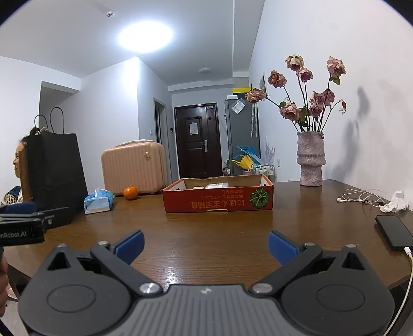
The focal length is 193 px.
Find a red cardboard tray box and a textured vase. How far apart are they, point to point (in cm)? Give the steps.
Red cardboard tray box: at (218, 197), depth ≈ 54.8 cm
Textured vase: at (309, 160), depth ≈ 73.5 cm
Difference across the image ≈ 43.0 cm
Depth difference = 73.5 − 54.8 = 18.7 cm
Straight-line distance = √(difference across the image² + depth difference²) = √(43.0² + 18.7²) = 46.9 cm
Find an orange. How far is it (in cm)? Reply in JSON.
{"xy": [130, 192], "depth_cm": 77.7}
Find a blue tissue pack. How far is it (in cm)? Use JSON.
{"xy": [97, 201], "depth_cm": 62.5}
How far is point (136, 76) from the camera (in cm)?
274.6
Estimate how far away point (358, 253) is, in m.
0.071
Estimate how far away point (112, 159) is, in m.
0.831
